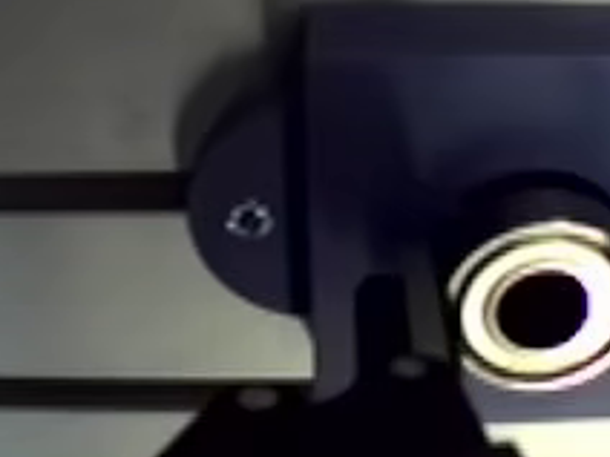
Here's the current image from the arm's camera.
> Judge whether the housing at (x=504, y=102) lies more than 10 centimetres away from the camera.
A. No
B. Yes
B. Yes
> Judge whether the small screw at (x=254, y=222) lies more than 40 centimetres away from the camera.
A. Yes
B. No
B. No
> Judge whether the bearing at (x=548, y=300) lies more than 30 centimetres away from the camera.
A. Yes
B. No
B. No
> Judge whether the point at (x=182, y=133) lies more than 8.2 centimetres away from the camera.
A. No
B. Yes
B. Yes
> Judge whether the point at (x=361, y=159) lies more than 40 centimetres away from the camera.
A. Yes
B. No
B. No
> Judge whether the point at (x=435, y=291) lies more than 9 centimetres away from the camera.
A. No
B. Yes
B. Yes
